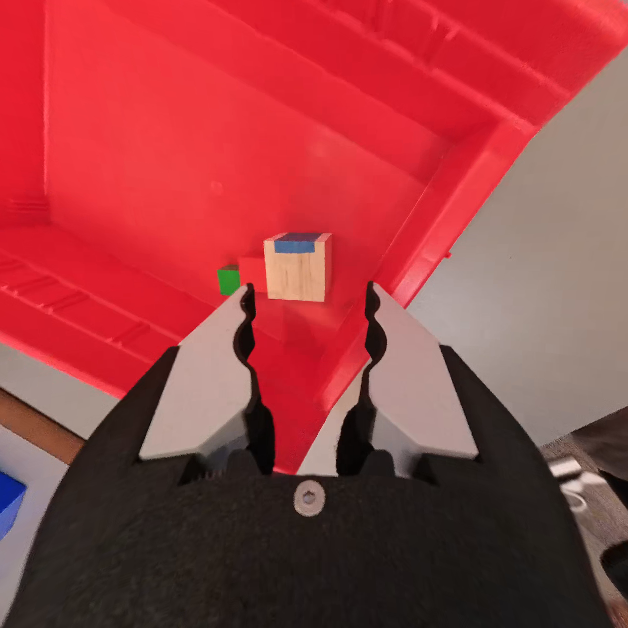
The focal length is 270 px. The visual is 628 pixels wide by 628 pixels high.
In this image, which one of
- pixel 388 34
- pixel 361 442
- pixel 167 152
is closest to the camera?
pixel 388 34

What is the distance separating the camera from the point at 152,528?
46 mm

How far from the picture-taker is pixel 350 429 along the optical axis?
0.27 m

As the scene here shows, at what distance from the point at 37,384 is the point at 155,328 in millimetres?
268

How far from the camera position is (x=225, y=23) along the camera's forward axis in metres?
0.15

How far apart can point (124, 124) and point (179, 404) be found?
0.22 meters

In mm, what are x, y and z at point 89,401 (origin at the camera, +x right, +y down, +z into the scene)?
(-269, 105, 318)

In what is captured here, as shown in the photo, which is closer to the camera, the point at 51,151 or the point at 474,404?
the point at 474,404

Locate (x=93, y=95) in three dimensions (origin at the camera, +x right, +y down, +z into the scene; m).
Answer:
(-0.151, -0.149, 0.181)

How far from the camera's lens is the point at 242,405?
71 millimetres

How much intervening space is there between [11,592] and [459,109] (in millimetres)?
1199

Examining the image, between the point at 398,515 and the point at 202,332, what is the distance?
0.266 feet

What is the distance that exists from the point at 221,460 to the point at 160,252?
0.674 feet

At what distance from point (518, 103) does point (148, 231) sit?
0.24m

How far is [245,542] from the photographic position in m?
0.04

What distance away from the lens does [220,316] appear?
10.6 centimetres

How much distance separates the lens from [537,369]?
21.4 centimetres

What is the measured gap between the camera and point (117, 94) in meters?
0.18

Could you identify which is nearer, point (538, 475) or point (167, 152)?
point (538, 475)

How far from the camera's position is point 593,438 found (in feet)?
1.03

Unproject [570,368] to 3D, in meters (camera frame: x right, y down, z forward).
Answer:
(0.201, 0.043, 0.209)

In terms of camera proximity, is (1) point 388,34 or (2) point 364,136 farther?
(2) point 364,136

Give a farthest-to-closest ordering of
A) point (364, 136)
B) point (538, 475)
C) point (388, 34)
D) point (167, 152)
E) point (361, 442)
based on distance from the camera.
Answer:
1. point (361, 442)
2. point (167, 152)
3. point (364, 136)
4. point (388, 34)
5. point (538, 475)
